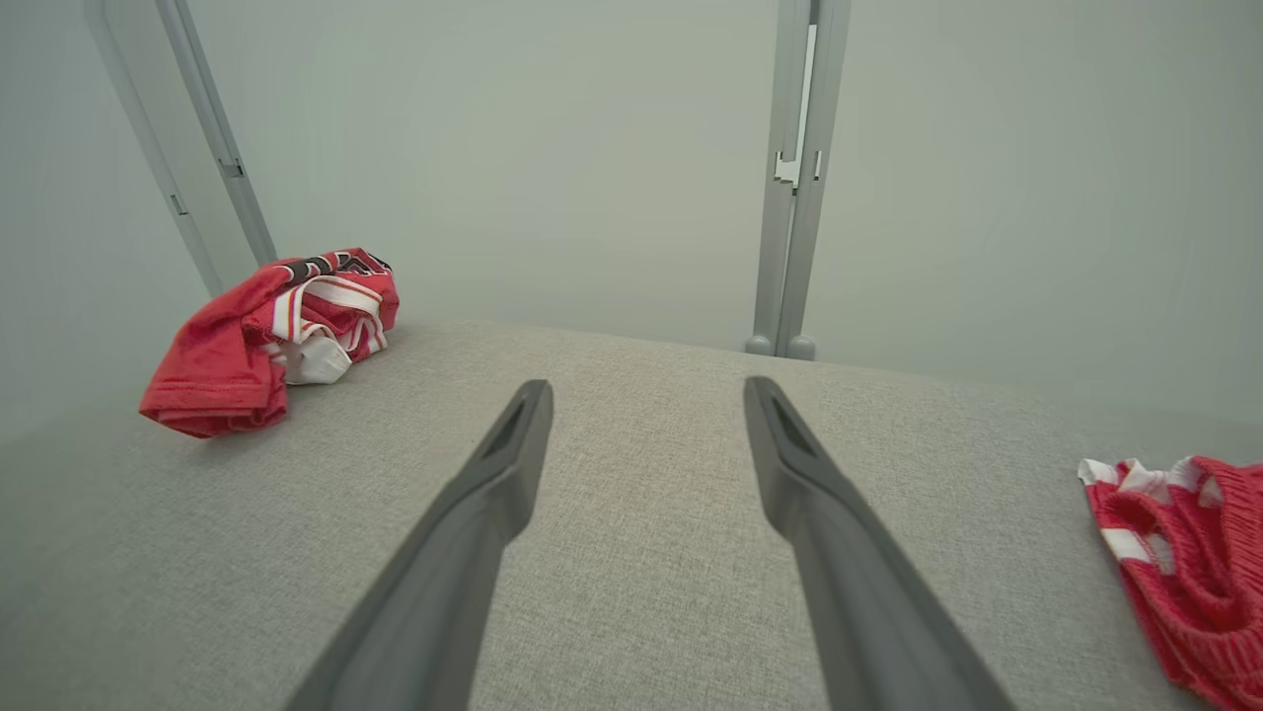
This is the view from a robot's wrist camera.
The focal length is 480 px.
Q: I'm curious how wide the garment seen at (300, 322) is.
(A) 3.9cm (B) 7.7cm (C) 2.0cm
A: B
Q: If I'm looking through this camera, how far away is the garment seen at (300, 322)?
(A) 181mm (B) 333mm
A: B
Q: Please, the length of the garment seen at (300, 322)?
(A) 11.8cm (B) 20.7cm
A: B
